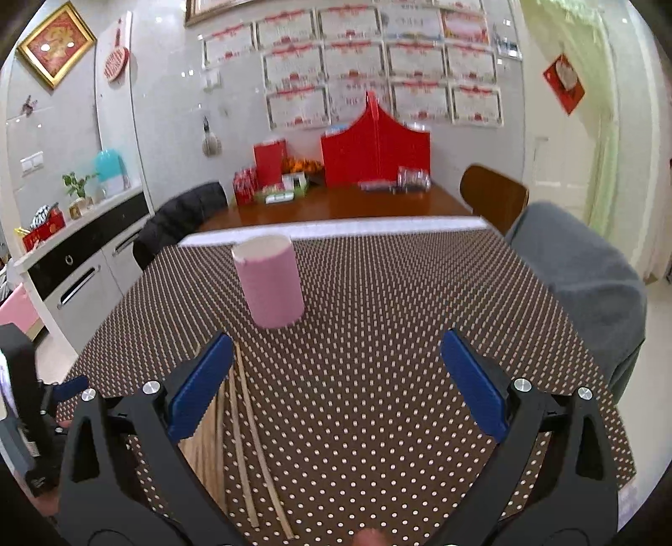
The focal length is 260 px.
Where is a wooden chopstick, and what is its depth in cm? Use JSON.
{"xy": [255, 434], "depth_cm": 20.2}
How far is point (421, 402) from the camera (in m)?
0.223
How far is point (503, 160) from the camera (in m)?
1.032
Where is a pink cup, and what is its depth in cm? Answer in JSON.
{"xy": [264, 260], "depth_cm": 28.7}
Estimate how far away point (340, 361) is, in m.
0.285
